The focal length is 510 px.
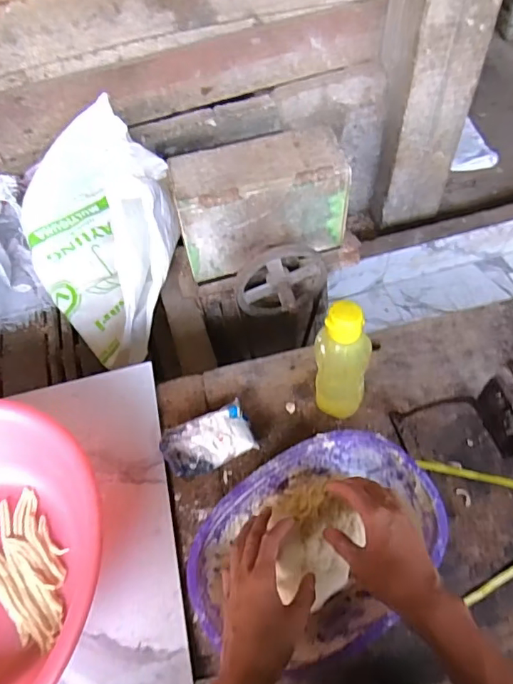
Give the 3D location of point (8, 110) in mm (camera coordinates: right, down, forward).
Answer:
(-725, -677, 1488)

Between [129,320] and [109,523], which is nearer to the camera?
[109,523]

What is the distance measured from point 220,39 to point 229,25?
0.048 m

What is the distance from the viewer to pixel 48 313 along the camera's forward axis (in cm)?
140.9

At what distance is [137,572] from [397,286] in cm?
155.1

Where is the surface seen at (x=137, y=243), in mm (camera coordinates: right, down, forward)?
(-275, -229, 1180)

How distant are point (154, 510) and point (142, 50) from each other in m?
1.373

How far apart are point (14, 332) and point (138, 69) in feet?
2.845

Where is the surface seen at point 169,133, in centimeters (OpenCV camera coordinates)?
(-28.2, -67.3, 164.4)

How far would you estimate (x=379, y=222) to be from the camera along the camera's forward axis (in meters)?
2.141

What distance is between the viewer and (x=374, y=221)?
2154 millimetres

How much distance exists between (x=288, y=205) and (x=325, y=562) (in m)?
0.700

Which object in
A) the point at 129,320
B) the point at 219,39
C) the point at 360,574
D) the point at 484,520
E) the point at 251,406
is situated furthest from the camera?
the point at 219,39

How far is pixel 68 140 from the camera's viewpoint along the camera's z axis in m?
1.421

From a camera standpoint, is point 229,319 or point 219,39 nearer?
point 229,319

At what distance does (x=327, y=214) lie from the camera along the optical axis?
1.095 metres

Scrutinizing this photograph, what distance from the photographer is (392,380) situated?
2.593ft

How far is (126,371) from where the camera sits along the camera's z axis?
0.799 meters

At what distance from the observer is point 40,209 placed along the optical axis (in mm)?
1364

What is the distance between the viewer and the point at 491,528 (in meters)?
0.654

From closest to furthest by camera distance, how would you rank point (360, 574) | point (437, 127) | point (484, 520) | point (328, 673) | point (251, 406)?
point (360, 574) < point (328, 673) < point (484, 520) < point (251, 406) < point (437, 127)

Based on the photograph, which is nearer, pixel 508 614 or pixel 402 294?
pixel 508 614

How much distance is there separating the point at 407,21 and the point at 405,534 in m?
1.628
